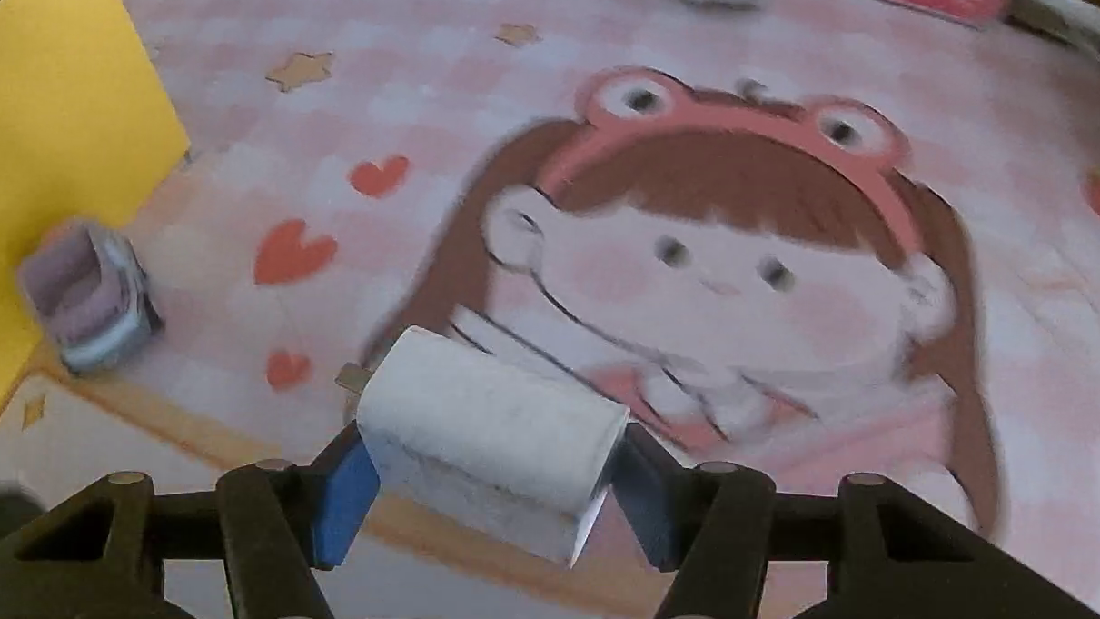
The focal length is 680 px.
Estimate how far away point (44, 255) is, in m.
0.205
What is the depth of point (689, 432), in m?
0.188
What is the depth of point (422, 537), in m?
0.178
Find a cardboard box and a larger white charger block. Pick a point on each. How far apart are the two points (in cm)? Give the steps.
Cardboard box: pixel (3, 103), depth ≈ 19.8 cm
Larger white charger block: pixel (507, 451), depth ≈ 11.4 cm
Offset across the image ≈ 20.7 cm
Depth offset = 19.8 - 11.4 = 8.4 cm
Straight-line distance = sqrt(offset across the image^2 + depth offset^2) = sqrt(20.7^2 + 8.4^2) = 22.3 cm
